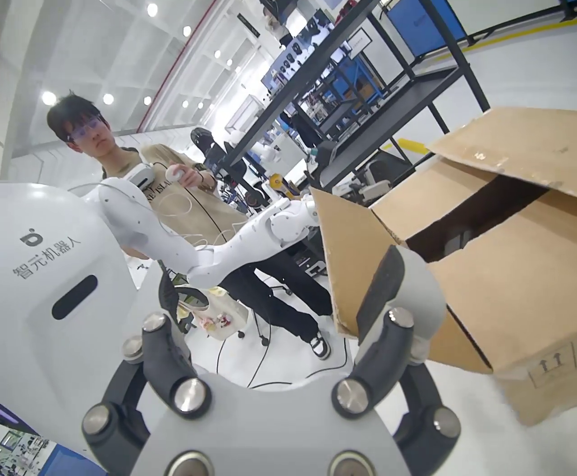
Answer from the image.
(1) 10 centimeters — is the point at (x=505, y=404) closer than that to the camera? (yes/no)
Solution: no
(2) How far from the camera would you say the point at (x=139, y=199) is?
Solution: 47.4 centimeters
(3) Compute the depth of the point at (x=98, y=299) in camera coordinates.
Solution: 28.2 centimeters
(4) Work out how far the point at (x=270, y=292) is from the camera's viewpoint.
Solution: 113.8 centimeters
